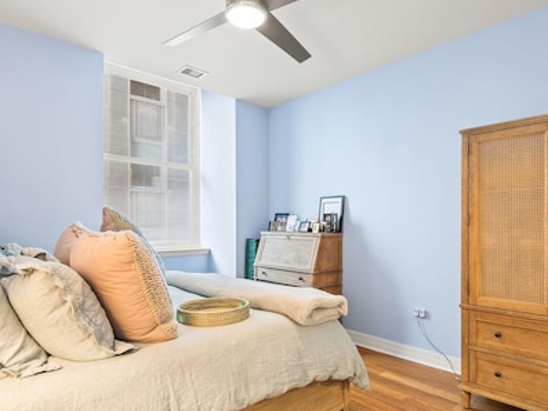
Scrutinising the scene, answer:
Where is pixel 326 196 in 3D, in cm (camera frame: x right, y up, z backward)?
(51, 8, -372)

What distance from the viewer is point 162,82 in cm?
390

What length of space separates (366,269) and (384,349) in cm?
69

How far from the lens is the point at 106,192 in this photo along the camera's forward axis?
3508 mm

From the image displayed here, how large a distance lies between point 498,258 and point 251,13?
6.19ft

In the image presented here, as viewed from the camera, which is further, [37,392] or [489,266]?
[489,266]

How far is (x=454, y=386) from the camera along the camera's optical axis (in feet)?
8.18

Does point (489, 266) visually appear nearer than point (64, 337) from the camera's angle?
No

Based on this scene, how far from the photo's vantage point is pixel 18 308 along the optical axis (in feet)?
3.88

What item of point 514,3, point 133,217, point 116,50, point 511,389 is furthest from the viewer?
point 133,217

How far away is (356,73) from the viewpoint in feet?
11.4

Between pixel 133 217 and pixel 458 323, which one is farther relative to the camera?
pixel 133 217

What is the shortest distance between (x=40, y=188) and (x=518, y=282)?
3196 millimetres

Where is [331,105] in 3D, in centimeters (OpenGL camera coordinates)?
(56, 96, -372)

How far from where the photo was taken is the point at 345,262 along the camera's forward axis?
3.55 m

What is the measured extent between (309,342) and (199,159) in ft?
9.65

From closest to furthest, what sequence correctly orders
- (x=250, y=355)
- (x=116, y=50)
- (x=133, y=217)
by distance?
(x=250, y=355)
(x=116, y=50)
(x=133, y=217)

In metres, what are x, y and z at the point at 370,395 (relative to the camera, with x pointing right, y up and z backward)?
(0.62, -1.22, -2.37)

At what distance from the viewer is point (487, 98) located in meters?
2.73

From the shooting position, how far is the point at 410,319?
3053 millimetres

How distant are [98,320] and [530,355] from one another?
2119mm

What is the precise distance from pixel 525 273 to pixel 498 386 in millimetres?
652

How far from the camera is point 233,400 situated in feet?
4.47
